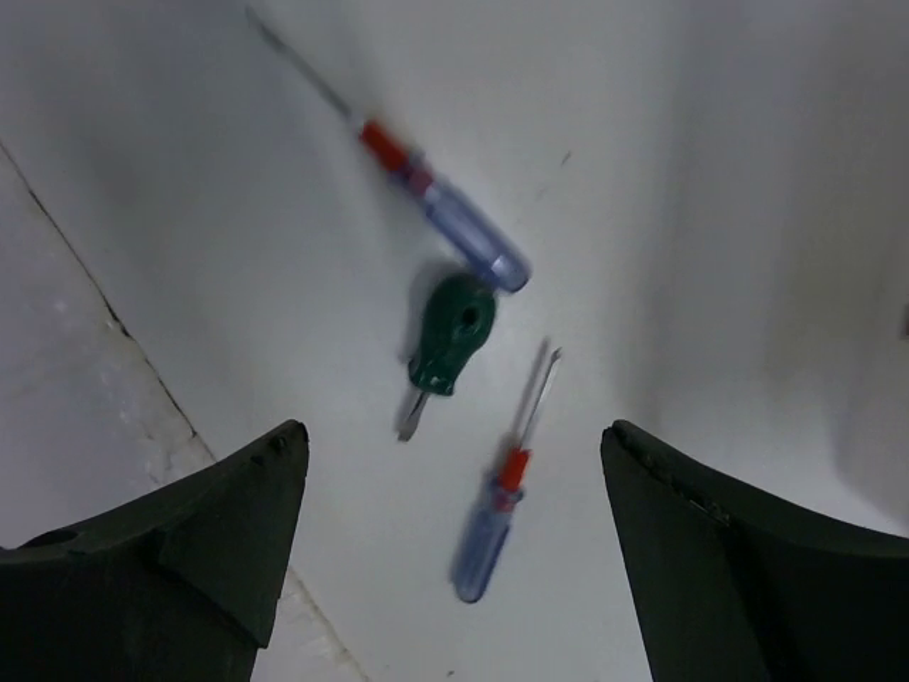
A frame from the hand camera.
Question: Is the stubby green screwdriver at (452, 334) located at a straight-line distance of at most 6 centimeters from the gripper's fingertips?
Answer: Nope

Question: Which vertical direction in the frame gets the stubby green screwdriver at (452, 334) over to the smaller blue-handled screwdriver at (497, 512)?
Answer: Down

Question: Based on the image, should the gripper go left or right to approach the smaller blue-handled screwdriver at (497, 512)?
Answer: Right

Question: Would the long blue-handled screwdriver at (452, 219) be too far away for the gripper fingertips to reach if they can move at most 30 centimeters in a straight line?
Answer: Nope

